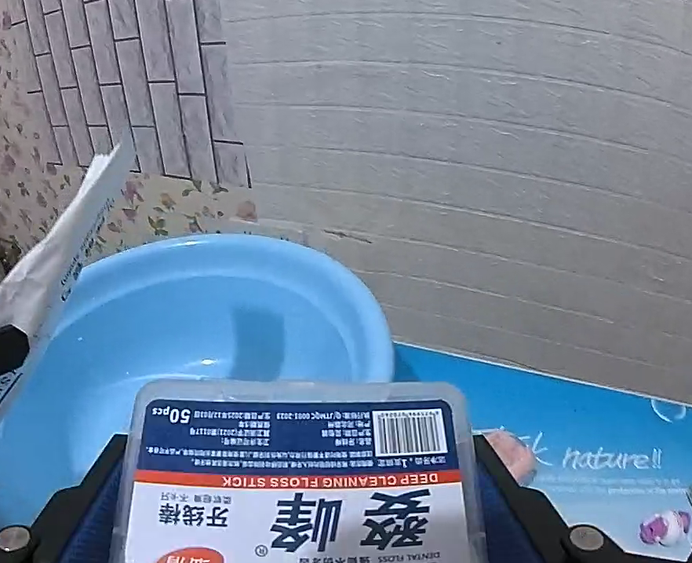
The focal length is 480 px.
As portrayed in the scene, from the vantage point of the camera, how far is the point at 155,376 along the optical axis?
350 mm

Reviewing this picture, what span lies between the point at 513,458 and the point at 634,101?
1.784ft

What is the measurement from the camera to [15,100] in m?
1.004

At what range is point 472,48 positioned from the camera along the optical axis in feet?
1.973

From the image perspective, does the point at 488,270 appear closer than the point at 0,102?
Yes

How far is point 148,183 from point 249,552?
1.049 metres

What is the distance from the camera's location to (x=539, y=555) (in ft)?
0.223

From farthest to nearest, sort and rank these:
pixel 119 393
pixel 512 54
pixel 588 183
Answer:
pixel 588 183 > pixel 512 54 > pixel 119 393

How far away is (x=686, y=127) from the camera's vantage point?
52.6 cm

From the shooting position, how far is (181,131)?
0.881 metres

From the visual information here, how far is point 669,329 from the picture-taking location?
0.703 metres

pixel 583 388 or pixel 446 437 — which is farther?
pixel 583 388

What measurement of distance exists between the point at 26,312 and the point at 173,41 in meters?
0.765

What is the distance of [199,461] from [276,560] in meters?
0.027

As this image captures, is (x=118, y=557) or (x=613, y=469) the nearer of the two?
(x=118, y=557)

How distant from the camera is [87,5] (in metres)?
0.762

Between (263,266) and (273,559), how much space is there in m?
0.266

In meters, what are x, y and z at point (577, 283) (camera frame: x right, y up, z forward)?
(0.389, 0.001, 0.742)

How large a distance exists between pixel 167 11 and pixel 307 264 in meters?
0.692

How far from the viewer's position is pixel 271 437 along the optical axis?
0.320 ft

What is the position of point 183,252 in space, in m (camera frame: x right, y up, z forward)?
(-0.120, 0.022, 0.342)

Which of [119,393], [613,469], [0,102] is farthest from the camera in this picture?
[0,102]

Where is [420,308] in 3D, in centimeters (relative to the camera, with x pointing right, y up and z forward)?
(14.2, -5.0, 90.7)
